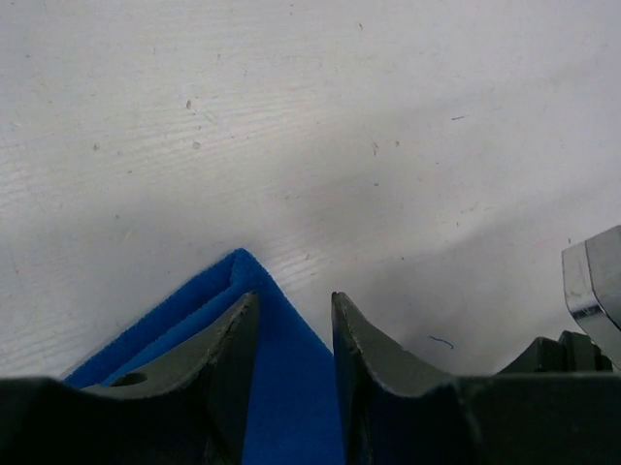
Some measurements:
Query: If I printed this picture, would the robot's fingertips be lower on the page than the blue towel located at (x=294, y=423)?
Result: No.
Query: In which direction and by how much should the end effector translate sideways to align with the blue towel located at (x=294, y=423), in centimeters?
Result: Left: 0.4 centimetres.
